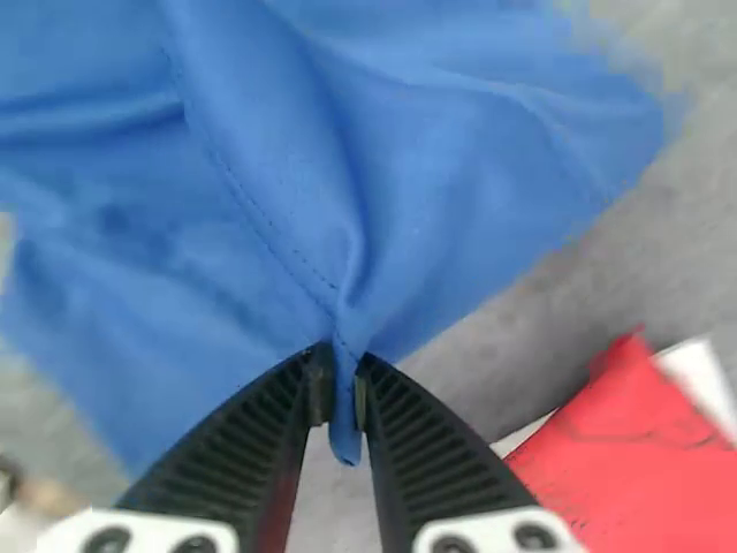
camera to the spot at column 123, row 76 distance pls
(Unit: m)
0.187 m.

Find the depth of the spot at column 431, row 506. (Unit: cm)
Somewhere near 8.3 cm.

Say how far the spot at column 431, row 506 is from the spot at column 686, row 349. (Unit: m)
Just about 0.209 m.

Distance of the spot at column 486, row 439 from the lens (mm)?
Roughly 265 mm from the viewpoint.

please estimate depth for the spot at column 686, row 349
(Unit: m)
The spot at column 686, row 349 sits about 0.243 m away.

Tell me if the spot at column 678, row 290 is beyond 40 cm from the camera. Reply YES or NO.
NO

